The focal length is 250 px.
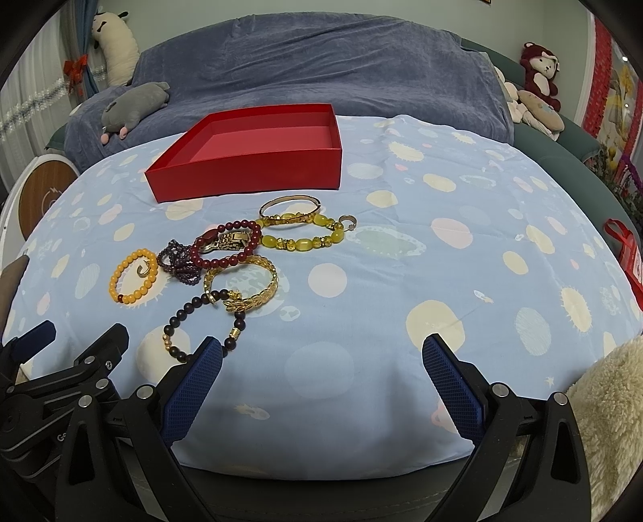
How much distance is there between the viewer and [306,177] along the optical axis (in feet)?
0.853

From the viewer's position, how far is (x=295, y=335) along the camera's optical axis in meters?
0.163

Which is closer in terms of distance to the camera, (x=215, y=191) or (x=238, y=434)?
(x=238, y=434)

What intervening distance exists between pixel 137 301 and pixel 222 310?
0.294 feet

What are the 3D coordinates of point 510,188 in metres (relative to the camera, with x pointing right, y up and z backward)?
(0.307, 0.134, -0.305)

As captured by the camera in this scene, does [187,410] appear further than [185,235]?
No

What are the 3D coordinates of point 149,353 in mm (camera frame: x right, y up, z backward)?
(-131, -63, -147)

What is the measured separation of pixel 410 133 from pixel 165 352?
1.684ft

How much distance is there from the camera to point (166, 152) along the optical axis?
274mm

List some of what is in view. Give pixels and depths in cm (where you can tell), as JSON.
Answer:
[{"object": "empty red box", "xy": [257, 161], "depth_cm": 24.1}, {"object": "gold chain bracelet", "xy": [241, 287]}, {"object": "yellow stone bracelet", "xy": [302, 235]}, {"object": "orange bead bracelet", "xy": [134, 276]}, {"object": "fluffy cream fabric", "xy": [611, 410]}, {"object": "gold bangle", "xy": [290, 205]}]

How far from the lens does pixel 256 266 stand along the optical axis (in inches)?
7.89

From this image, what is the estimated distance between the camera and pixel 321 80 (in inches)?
37.27

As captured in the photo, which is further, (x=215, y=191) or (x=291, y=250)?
(x=215, y=191)

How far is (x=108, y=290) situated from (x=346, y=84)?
1.218 m

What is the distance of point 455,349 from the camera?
0.152 m

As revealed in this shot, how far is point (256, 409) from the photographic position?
130 millimetres

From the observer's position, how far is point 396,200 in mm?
261

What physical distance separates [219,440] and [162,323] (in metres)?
0.101
